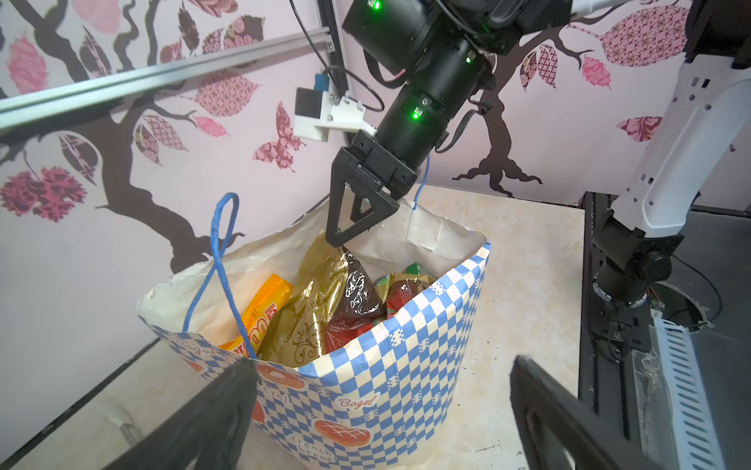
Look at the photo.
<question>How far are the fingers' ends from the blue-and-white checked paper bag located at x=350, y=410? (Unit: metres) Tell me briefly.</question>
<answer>About 0.135 metres from the blue-and-white checked paper bag.</answer>
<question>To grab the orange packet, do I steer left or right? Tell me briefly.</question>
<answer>The answer is left.</answer>
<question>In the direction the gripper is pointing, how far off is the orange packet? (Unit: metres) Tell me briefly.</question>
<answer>It's 0.200 metres.</answer>
